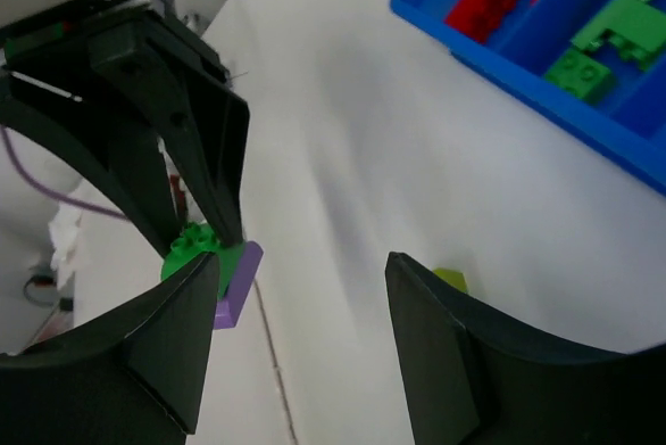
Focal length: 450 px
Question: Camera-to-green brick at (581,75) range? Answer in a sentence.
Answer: That's 26.8 cm.

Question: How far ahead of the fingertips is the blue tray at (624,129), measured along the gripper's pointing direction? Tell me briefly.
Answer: 6.9 cm ahead.

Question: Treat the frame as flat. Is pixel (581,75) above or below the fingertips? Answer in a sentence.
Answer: Pixel (581,75) appears above the fingertips in the frame.

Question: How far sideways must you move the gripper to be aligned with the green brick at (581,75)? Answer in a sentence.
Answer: It's 16.8 cm to the right.

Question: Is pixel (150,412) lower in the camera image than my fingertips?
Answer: Yes.

